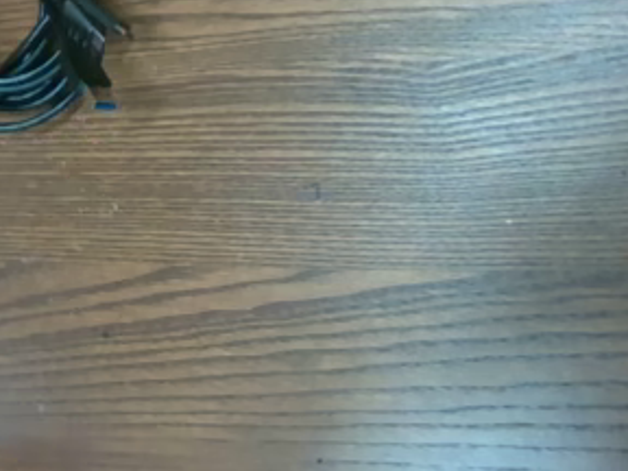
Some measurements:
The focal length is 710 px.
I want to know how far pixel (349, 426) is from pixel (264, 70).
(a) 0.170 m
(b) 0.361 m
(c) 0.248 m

a

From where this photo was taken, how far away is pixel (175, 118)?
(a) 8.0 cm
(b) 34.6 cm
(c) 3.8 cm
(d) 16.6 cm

b

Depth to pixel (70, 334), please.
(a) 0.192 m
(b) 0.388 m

b

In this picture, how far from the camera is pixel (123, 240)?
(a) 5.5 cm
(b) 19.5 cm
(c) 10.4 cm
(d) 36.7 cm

d

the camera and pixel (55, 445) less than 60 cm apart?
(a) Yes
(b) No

a

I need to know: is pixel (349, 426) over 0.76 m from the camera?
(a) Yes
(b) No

b

